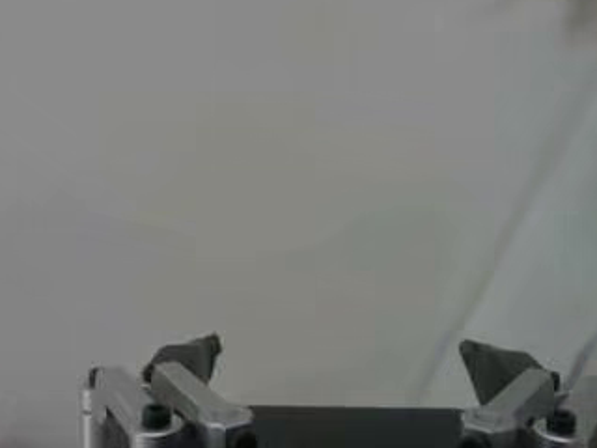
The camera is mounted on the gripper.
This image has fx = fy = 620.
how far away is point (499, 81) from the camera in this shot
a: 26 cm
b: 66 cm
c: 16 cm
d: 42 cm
b
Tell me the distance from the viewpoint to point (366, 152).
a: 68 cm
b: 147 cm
a
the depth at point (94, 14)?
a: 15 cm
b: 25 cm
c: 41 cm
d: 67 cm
d
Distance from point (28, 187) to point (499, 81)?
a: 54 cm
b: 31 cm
a
